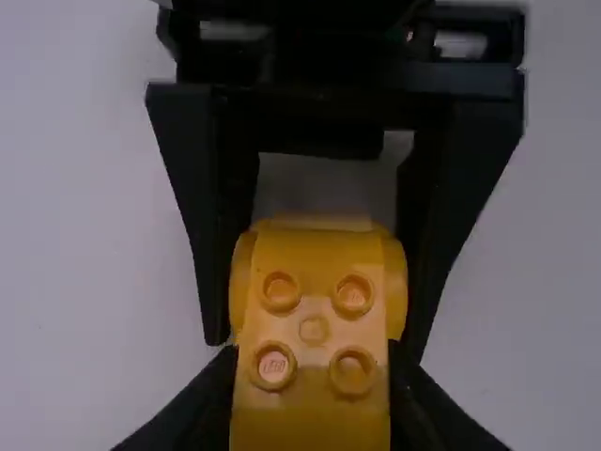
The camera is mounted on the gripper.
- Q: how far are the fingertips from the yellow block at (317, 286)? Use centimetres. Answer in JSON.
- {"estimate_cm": 2.2}
